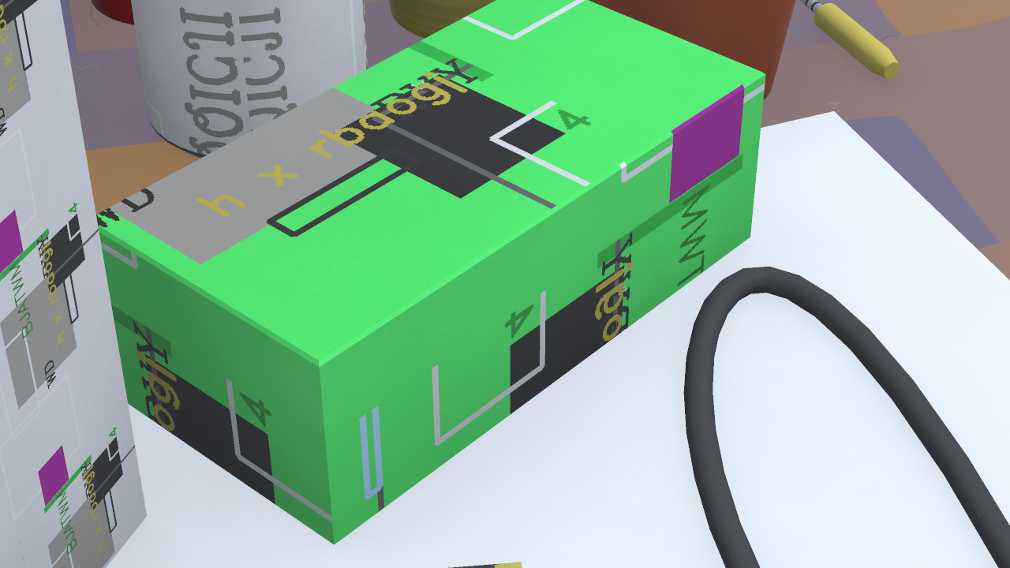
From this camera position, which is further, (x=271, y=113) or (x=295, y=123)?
(x=271, y=113)

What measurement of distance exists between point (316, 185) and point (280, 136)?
2.4cm

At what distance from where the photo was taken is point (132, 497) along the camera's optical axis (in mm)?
401

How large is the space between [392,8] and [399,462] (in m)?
0.23

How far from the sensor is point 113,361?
0.38 m

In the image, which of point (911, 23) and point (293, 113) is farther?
point (911, 23)

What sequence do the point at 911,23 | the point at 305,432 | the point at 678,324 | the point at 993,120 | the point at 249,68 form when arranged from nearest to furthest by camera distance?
the point at 305,432, the point at 678,324, the point at 249,68, the point at 993,120, the point at 911,23

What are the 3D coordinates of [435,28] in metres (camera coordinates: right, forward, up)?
(-0.022, 0.584, 0.081)

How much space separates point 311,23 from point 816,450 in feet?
0.61

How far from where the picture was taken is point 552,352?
440mm

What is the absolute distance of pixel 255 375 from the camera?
39.1cm

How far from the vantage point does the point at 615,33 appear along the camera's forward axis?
1.571ft

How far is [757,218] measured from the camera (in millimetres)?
502

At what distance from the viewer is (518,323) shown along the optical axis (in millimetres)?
422

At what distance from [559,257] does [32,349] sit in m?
0.13

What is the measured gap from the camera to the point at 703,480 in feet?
1.35

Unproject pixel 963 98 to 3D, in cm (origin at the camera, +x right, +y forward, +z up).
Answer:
(13.9, 55.8, 5.6)
